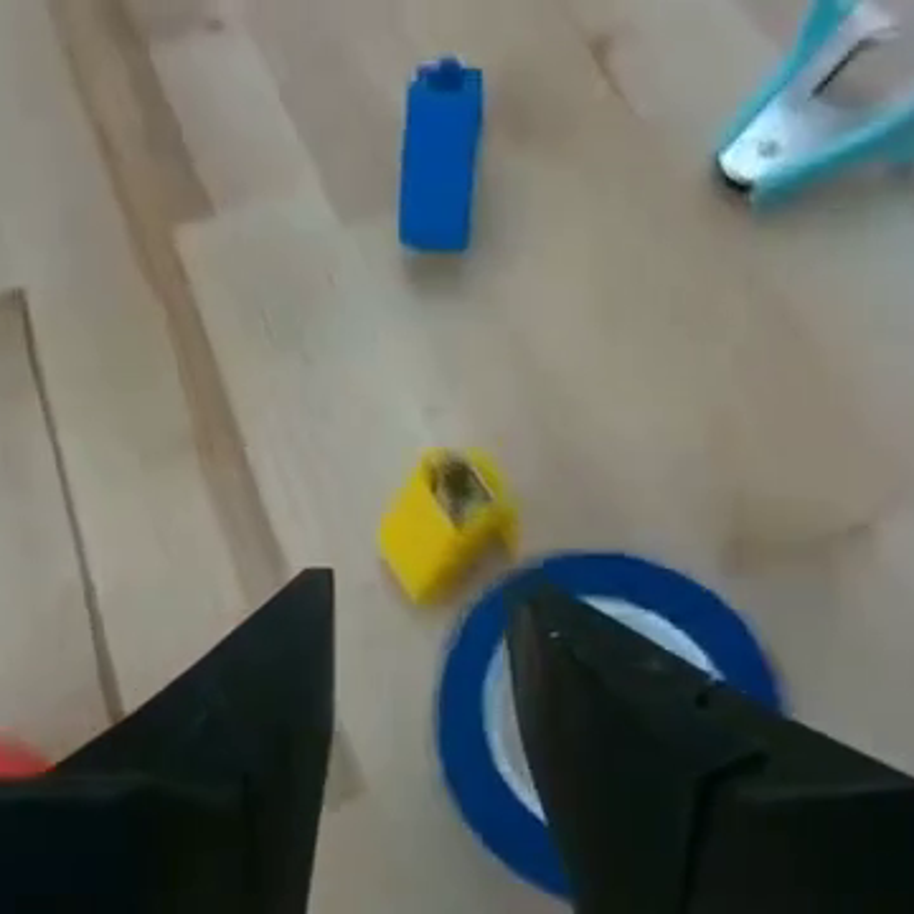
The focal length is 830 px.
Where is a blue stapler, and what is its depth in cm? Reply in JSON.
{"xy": [806, 135], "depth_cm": 19.9}
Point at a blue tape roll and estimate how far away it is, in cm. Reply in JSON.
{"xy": [625, 580], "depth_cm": 15.1}
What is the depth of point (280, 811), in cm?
7.0
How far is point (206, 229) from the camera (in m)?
0.225
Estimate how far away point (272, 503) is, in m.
0.192
